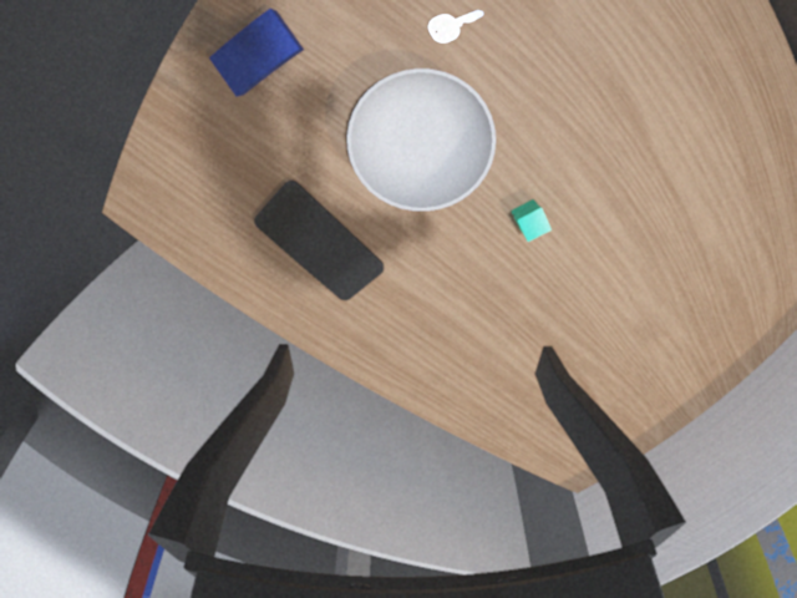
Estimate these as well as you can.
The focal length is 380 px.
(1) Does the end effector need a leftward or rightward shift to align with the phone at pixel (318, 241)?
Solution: Left
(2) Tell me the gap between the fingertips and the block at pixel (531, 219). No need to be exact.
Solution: 11in
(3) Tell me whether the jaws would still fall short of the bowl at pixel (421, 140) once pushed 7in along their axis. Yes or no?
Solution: Yes
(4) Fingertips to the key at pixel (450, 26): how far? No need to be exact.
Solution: 13in
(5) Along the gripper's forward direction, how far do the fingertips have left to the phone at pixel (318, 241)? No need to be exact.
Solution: 11in
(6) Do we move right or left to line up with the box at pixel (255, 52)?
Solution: Left
